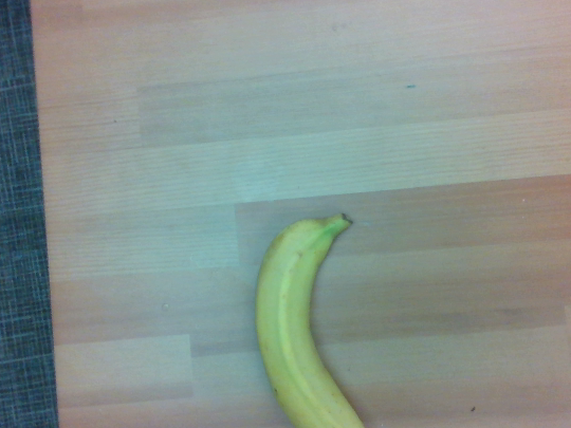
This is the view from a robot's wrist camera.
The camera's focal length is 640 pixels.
Query: I'd like the distance from the camera to the surface at <360, 160>.
Result: Roughly 44.3 cm.
Query: Compute the depth of the surface at <409, 365> in camera coordinates.
Result: Close to 43.7 cm.
Query: So how far away from us is the surface at <48, 89> in this picture?
Result: 45.8 cm.
Query: Any idea how far the surface at <379, 293> is from the surface at <388, 377>?
Result: I'd say 5.8 cm.
Query: So how far away from us is the surface at <388, 377> in this picture?
Result: That's 43.7 cm.
Query: How far does the surface at <501, 406> lie from the point of view of this shot?
Result: I'd estimate 43.2 cm.
